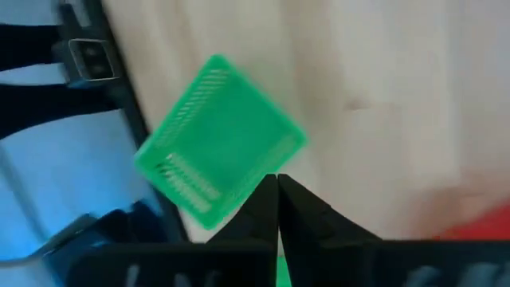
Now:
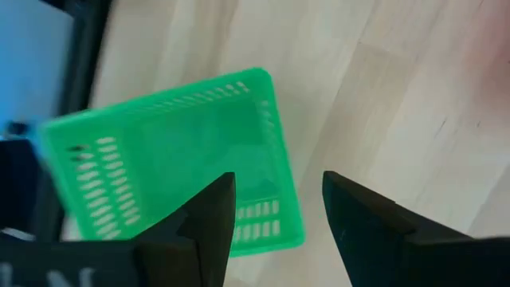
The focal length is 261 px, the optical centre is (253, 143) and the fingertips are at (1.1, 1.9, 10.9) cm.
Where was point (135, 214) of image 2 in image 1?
[216, 193]
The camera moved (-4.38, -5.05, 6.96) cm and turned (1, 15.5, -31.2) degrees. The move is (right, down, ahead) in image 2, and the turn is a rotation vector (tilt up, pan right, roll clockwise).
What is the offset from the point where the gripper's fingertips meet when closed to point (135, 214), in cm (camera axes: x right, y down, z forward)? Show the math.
Match in image 1: (216, 193)
Lens distortion: small
Without the rotation = (216, 193) rotated by (-1, -15.5, 31.2) degrees = (118, 153)
Parallax in y = 153 - 214 = -61 px
Pixels from centre = 153 - 143 = 10 px
Depth = (focal length * move down - pixels from centre * move ahead) / parallax = (261 * (-5.05) - 10 * 6.96) / (-61) = (-1318.05 - 69.6) / (-61) = -1387.65 / (-61) = 22.7 cm
Right of the camera ~ -10.5 cm
Down from the camera ~ 6.3 cm
From the fingertips = (right, down, depth) - fingertips = (-10.5, 6.3, 22.7) - (1.1, 1.9, 10.9) = (-11.6, 4.4, 11.8) cm
Between the fingers? no
